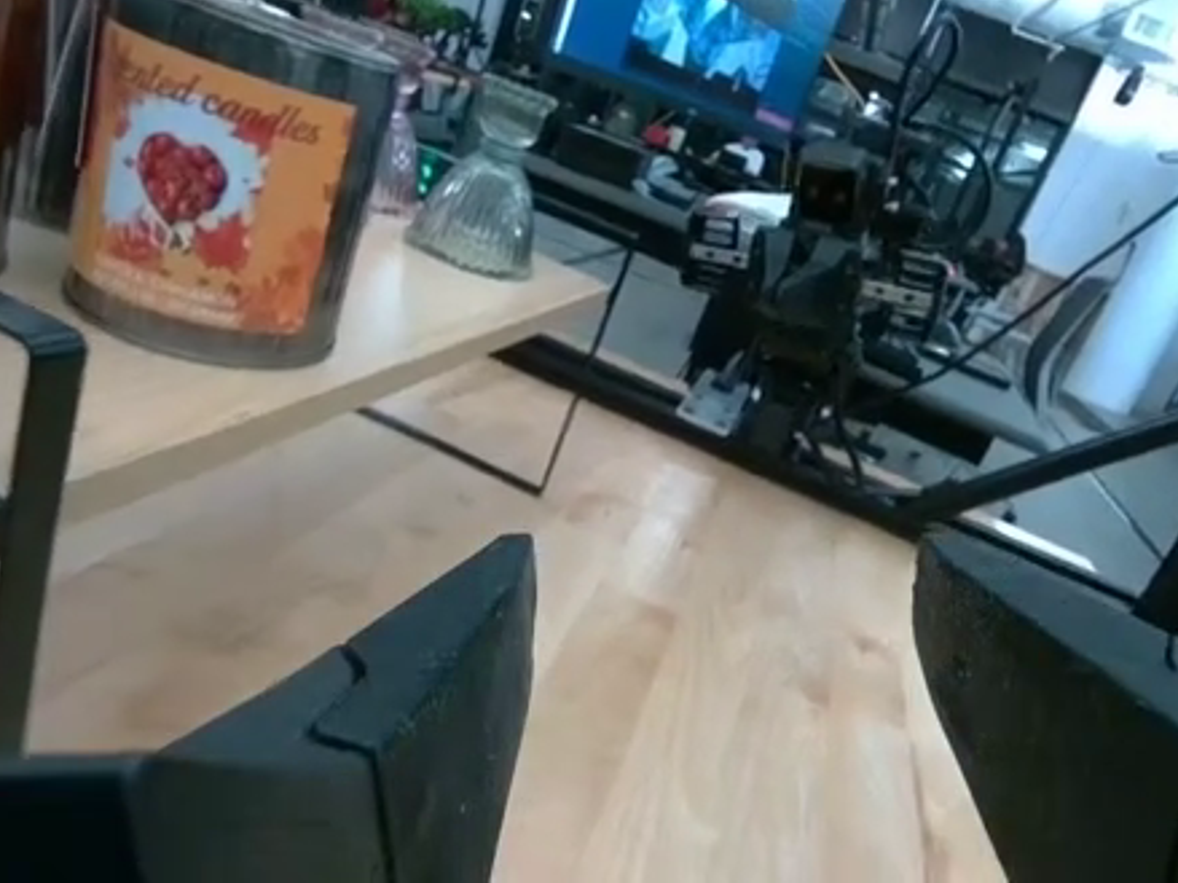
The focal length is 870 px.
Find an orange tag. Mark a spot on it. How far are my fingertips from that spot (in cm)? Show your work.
Where the fingertips would meet: pixel (718, 561), depth ≈ 11.0 cm
Orange tag: pixel (216, 143), depth ≈ 21.6 cm
Forward = object depth - fingertip depth = 21.6 - 11.0 = 10.6 cm
Right of the fingertips ≈ -11.6 cm
Down from the fingertips ≈ -8.6 cm
Total distance = √(forward² + right² + down²) = √(10.6² + (-11.6)² + (-8.6)²) = 17.9 cm
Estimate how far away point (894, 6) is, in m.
4.275
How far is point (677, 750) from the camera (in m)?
0.391
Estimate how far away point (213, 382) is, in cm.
22.8
